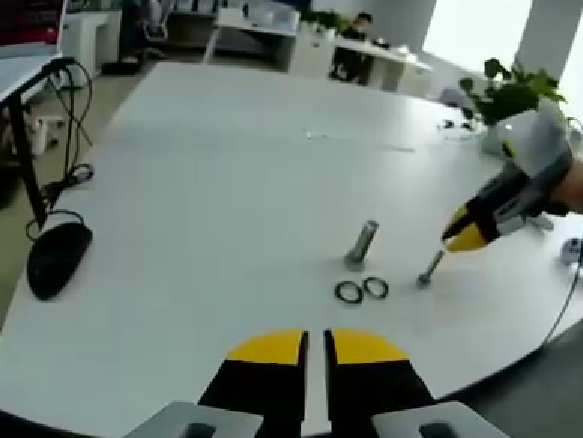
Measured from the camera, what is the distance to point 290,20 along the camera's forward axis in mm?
2911

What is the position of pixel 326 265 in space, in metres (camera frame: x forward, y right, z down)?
(0.396, 0.044, 0.059)

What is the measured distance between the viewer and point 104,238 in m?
0.350

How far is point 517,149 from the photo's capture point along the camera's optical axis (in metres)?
0.256

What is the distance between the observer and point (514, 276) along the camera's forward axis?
43.4cm

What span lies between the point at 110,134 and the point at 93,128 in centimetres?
204.7

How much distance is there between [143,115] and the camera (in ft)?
2.086

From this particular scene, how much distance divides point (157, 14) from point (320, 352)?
15.609 feet

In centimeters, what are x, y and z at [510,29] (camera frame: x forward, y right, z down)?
(222.4, 221.3, -187.0)

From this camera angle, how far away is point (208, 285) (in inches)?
13.27

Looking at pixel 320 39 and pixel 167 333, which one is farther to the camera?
pixel 320 39

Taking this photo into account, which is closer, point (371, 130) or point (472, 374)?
point (472, 374)

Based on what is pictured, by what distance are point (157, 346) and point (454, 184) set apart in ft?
2.187

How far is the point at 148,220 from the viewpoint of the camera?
0.393 m

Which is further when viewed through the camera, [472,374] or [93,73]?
[93,73]

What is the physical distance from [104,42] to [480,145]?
4.048 m

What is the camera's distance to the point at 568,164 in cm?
23.3
